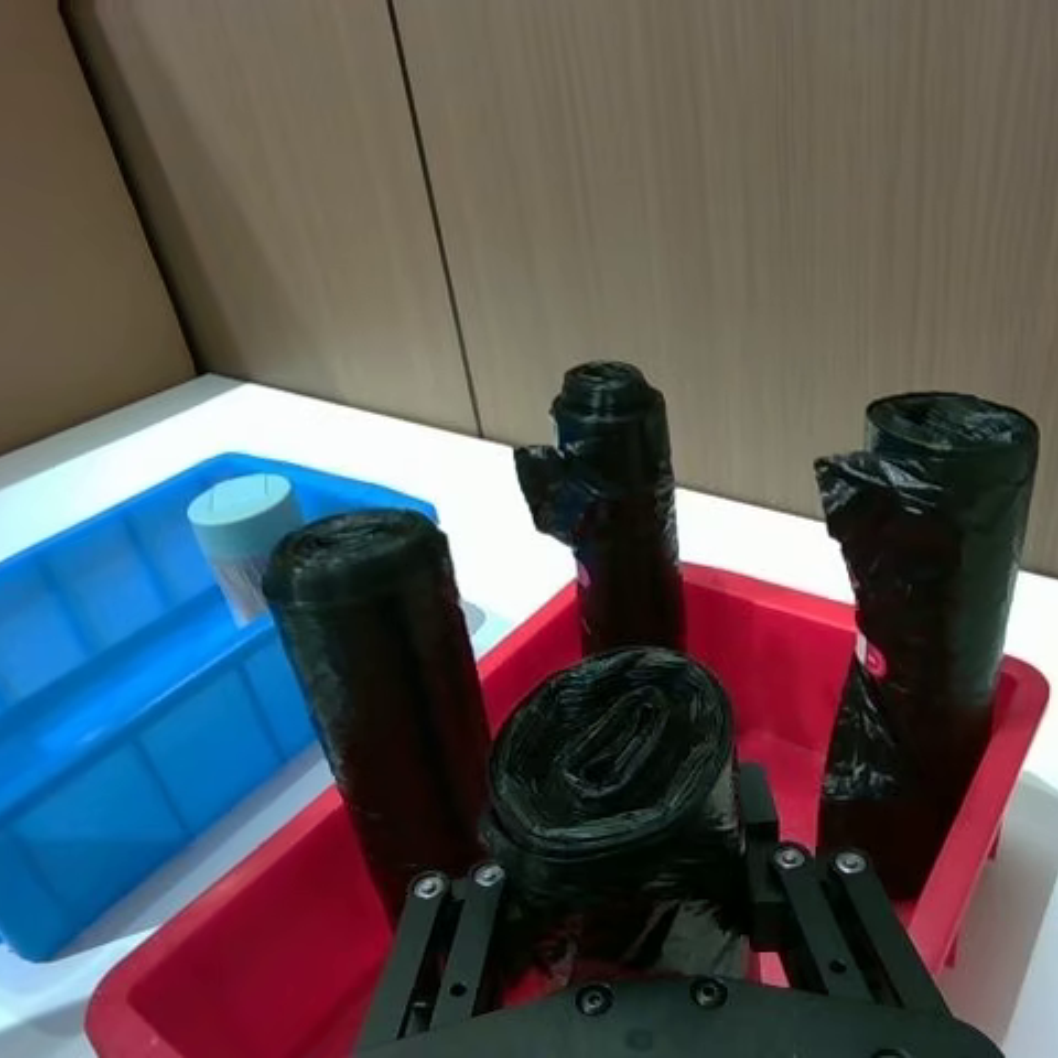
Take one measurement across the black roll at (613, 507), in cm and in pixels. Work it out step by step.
Real size ≈ 5.1 cm
Edges: (533, 513), (673, 503)
Size in the image = sqrt((673 - 533)^2 + (513 - 503)^2) = 140 px
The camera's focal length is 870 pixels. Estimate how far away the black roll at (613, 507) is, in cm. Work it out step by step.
Distance = focal length * real size / size in the image = 870 * 5.1 / 140 = 31.7 cm
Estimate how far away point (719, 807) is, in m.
0.128
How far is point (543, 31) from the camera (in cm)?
46.8
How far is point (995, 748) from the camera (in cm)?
25.7
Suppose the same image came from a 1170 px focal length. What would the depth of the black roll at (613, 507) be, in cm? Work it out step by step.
Distance = focal length * real size / size in the image = 1170 * 5.1 / 140 = 42.6 cm
